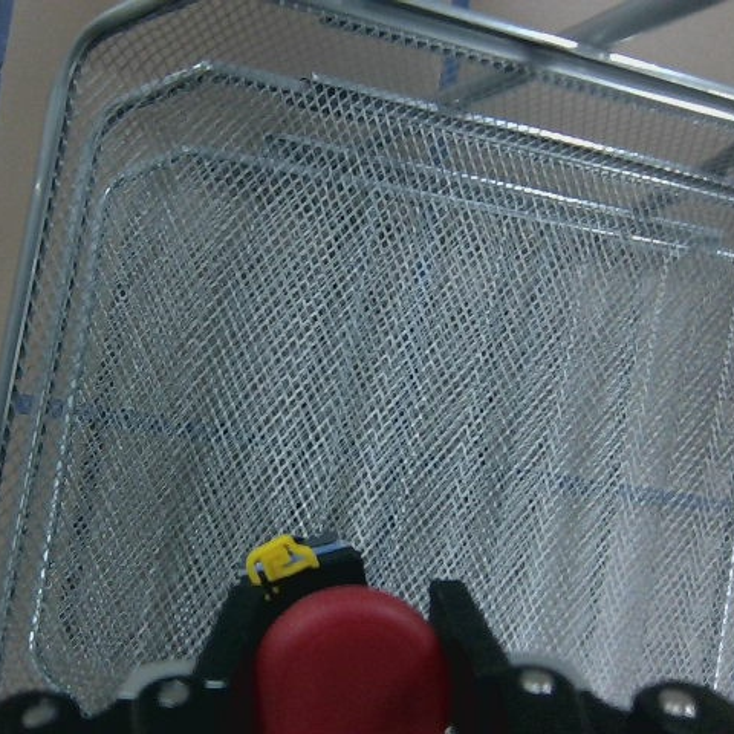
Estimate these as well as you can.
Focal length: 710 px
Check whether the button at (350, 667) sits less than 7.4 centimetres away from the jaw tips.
Yes
